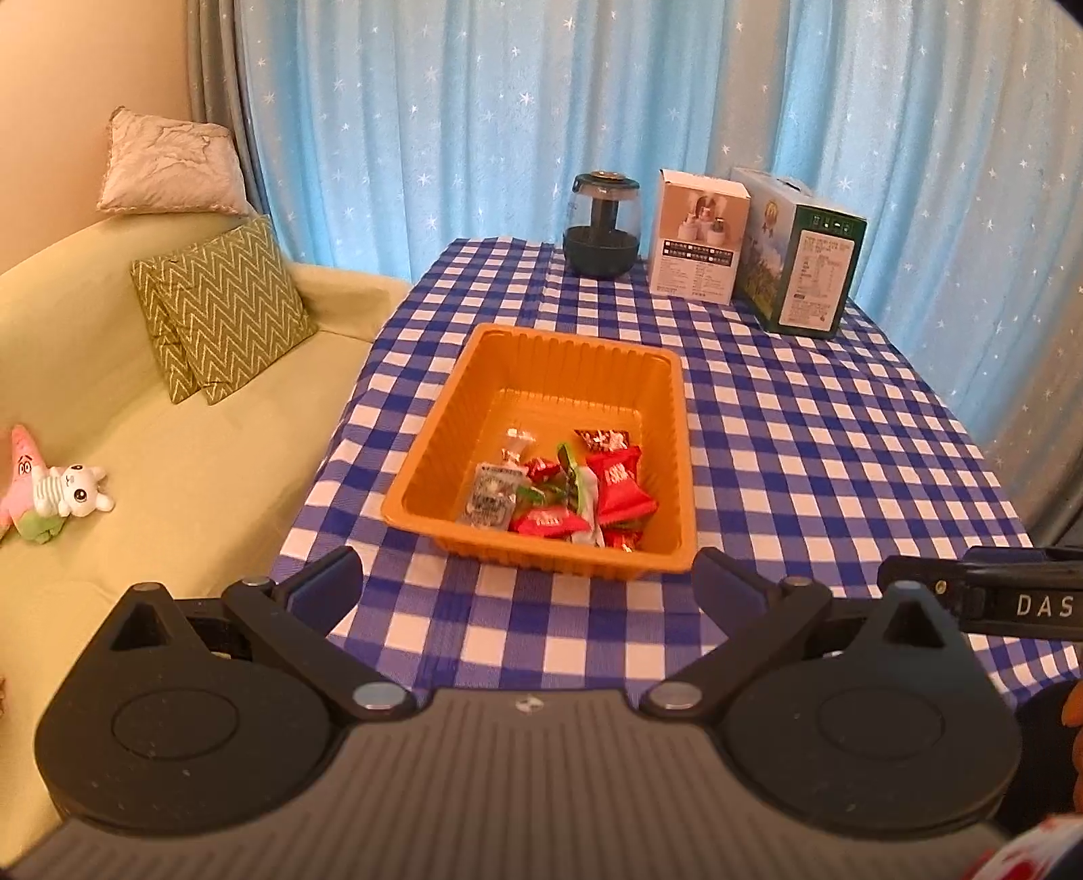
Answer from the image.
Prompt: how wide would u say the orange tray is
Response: I'd estimate 21.6 cm.

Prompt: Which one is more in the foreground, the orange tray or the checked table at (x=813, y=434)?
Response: The orange tray is in front.

